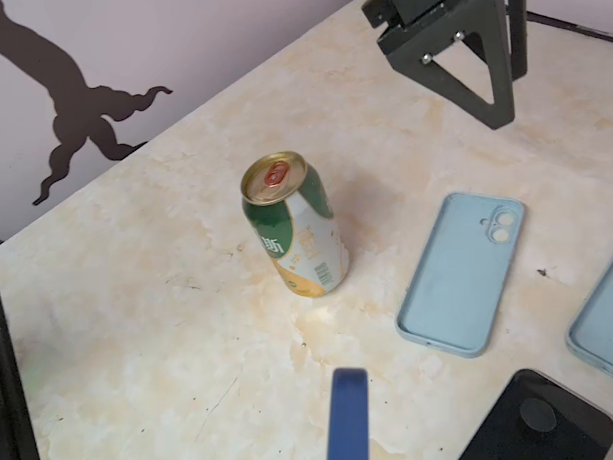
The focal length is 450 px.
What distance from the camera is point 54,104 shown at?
67.9 cm

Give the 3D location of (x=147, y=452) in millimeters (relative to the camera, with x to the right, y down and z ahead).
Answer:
(-128, 171, 373)

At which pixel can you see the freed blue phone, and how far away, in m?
[346,440], 0.079 m

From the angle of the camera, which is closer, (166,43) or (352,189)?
(352,189)

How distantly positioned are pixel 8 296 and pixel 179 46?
0.41 meters

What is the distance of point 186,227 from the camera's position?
0.54 meters

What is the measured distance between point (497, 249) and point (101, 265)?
43.3 centimetres

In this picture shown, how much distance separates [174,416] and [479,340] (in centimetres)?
25.8

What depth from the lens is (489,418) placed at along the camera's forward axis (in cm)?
29.3

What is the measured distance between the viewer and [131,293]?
499mm

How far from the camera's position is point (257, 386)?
1.234ft

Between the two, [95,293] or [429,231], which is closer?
[429,231]

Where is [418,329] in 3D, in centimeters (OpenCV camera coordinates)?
(9.2, 7.7, 35.9)

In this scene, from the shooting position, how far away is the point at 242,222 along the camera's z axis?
20.16 inches

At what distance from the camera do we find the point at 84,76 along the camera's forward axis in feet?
2.24

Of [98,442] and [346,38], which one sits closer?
[98,442]

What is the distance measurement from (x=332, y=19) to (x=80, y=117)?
1.330 ft

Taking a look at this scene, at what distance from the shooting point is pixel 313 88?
0.64m
